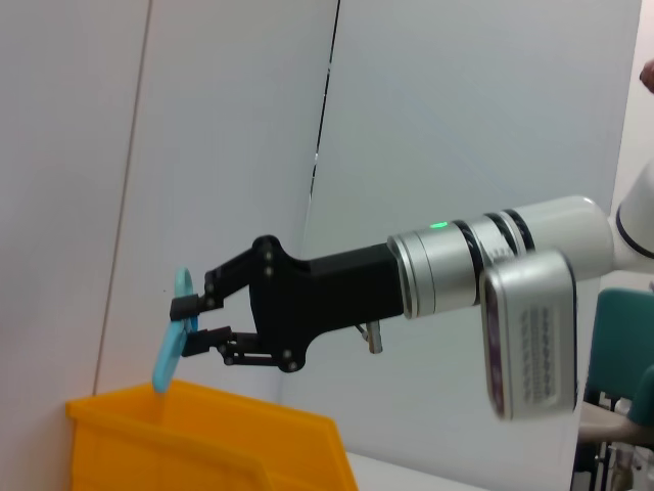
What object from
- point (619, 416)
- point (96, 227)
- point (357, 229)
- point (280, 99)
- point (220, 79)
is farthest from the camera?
point (619, 416)

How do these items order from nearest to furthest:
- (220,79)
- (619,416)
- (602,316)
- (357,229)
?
1. (220,79)
2. (357,229)
3. (619,416)
4. (602,316)

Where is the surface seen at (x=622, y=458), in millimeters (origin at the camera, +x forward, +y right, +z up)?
(2101, 1011, -705)

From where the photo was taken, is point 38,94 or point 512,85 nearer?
point 38,94

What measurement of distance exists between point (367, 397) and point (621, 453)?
5.297 feet

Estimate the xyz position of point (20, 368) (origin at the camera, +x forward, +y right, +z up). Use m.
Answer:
(0.462, -0.220, -0.089)

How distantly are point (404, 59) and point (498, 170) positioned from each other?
206mm

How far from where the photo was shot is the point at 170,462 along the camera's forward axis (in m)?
0.477

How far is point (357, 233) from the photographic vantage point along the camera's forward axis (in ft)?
2.925

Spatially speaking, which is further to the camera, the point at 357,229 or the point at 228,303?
the point at 357,229

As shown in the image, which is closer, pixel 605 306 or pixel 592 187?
pixel 592 187

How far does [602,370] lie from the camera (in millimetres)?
1699

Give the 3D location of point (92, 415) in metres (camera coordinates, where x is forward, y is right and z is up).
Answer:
(0.500, -0.181, -0.134)

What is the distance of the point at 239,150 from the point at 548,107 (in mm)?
409

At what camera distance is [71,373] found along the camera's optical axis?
1.674 feet

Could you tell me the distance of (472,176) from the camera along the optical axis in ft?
2.765

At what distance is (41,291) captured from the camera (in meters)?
0.469

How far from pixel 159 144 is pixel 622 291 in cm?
151.0

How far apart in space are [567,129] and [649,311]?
1053mm

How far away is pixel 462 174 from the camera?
84.7 centimetres

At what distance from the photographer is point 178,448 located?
0.473 metres

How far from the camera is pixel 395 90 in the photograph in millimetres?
881

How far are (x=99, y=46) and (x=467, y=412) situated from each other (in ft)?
2.064
